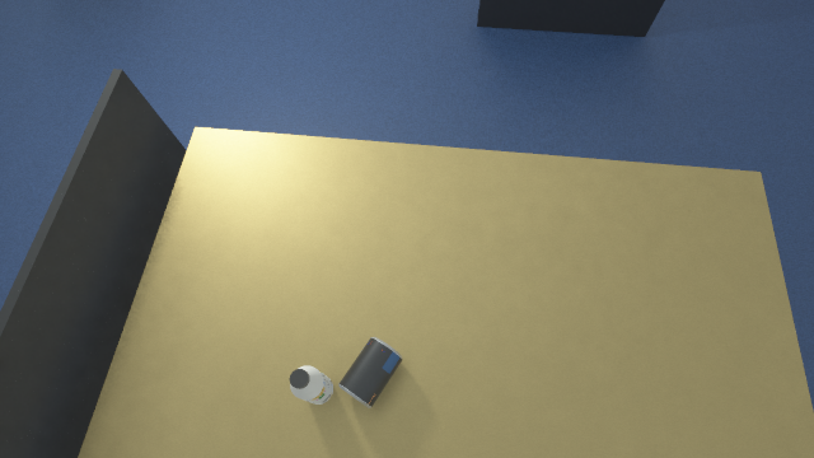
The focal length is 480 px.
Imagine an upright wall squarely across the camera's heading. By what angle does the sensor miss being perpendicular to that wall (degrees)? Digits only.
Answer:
24
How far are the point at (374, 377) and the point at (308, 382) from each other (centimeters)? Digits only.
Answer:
14
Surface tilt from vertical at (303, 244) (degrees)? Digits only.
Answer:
90
